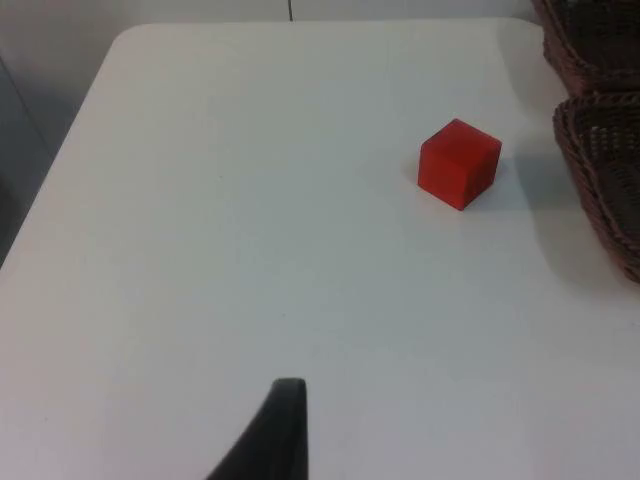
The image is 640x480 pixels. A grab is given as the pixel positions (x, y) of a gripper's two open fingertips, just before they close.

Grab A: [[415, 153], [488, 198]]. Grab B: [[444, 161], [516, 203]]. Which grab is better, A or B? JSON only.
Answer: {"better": "A", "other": "finger_hits_object"}

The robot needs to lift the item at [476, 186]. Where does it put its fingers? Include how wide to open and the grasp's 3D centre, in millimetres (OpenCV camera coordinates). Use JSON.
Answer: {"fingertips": [[408, 166], [507, 176]], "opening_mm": 85, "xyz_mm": [118, -71, 545]}

